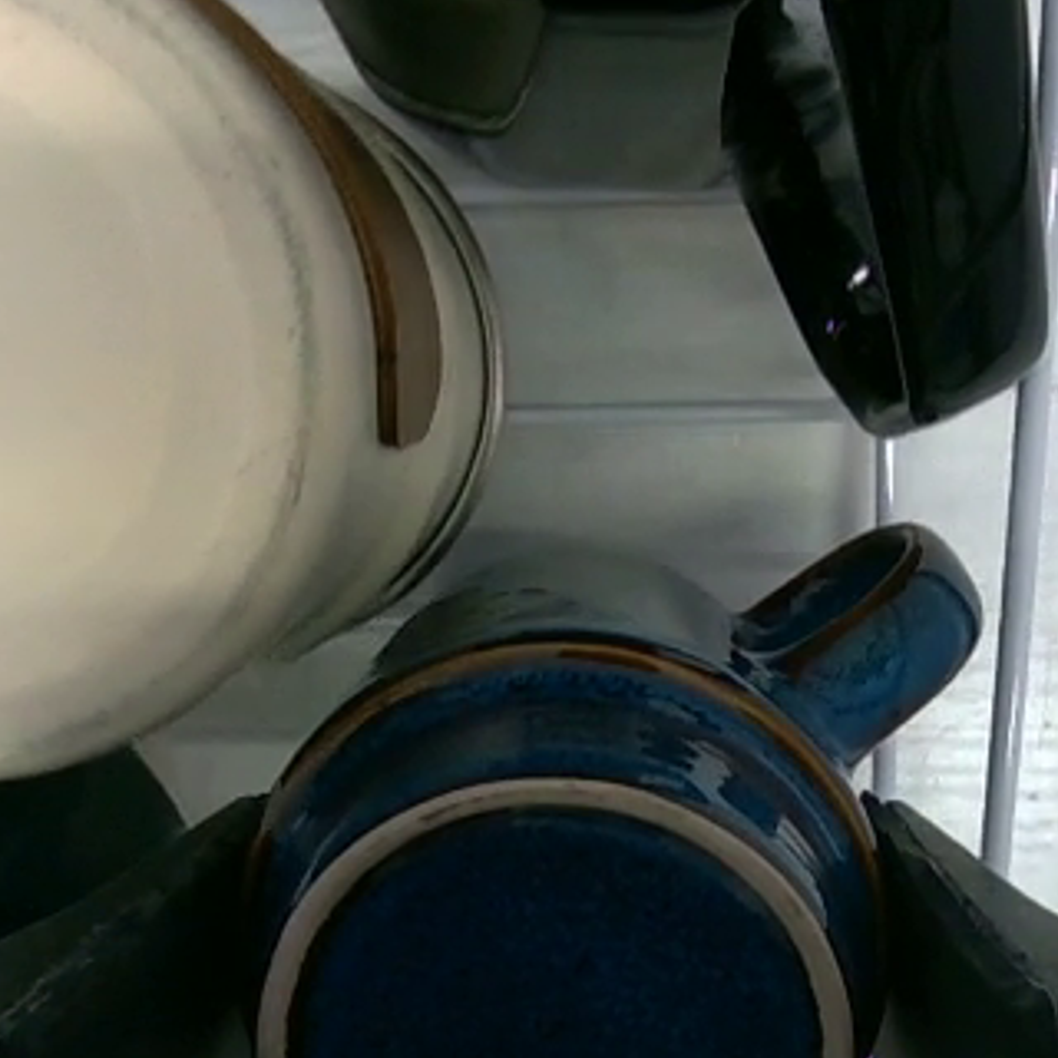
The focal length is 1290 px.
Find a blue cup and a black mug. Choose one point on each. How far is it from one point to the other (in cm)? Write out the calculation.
Blue cup: at (567, 877), depth ≈ 10.2 cm
Black mug: at (818, 34), depth ≈ 9.6 cm
Gap across the image ≈ 6.7 cm
Depth gap = 10.2 - 9.6 = 0.6 cm
Distance = √(gap across the image² + depth gap²) = √(6.7² + 0.6²) = 6.7 cm
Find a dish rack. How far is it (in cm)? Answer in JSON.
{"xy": [649, 325], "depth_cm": 18.6}
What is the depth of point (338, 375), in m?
0.09
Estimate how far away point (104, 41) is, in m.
0.09
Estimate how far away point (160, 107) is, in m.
0.09
